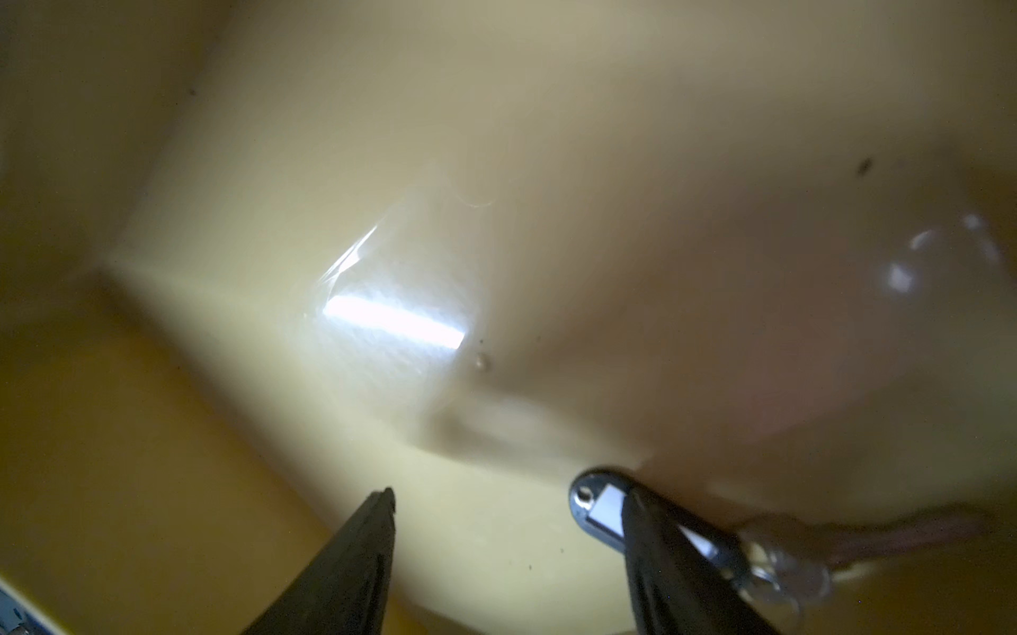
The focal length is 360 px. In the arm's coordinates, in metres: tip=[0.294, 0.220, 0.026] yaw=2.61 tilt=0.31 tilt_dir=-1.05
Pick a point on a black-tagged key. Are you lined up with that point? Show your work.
Black-tagged key: at (597, 509)
Spot straight below the gripper: (516, 476)
Gap right in the picture: about 0.024 m
Gap up in the picture: about -0.003 m
Picture right, in the arm's axes = (cos(yaw), sin(yaw)) = (cos(2.61), sin(2.61)) = (-0.862, 0.507)
Picture up, in the arm's axes = (-sin(yaw), cos(yaw)) = (-0.507, -0.862)
Move = gap right * picture right + gap up * picture up = 0.024 * (-0.862, 0.507) + (-0.003) * (-0.507, -0.862) = (-0.019, 0.015) m
Goal = tip + move = (0.294, 0.220) + (-0.019, 0.015) = (0.275, 0.235) m
Distance to move = sqrt((-0.019)^2 + 0.015^2) = 0.024 m
Lined up (within 0.02 m)? 0.024 >= 0.02, so no
